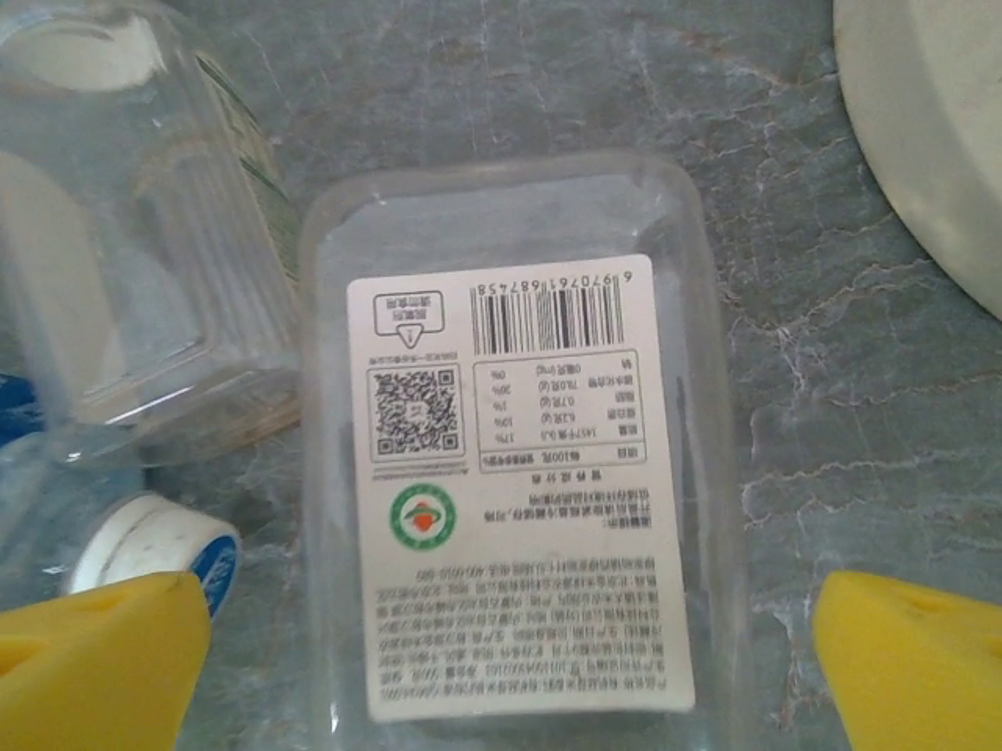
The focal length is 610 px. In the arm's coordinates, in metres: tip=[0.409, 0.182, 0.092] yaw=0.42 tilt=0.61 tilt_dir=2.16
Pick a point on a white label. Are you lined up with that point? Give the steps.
White label: pixel (525, 454)
Where the gripper would land if it went straight down: (522, 574)
Error right in the picture ≈ 0.000 m
Error up in the picture ≈ 0.023 m
Picture right, in the arm's axes = (cos(yaw), sin(yaw)) = (cos(0.42), sin(0.42)) = (0.913, 0.408)
Picture up, in the arm's axes = (-sin(yaw), cos(yaw)) = (-0.408, 0.913)
Move = error right × picture right + error up × picture up = 0.000 × (0.913, 0.408) + 0.023 × (-0.408, 0.913) = (-0.009, 0.021) m
Target = tip + move = (0.409, 0.182) + (-0.009, 0.021) = (0.400, 0.203) m
Distance to move = √((-0.009)² + 0.021²) = 0.023 m
Lined up (within 0.02 m)? 0.023 ≥ 0.02, so no
